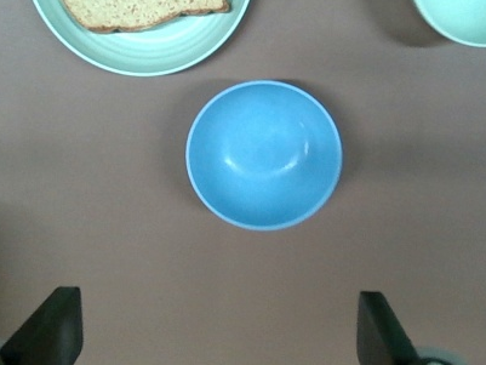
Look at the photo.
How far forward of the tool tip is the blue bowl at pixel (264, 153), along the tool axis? 294 mm.
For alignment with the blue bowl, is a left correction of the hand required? No.
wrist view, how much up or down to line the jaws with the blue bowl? Up 22 mm.
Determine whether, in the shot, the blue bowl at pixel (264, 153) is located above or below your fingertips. Above.
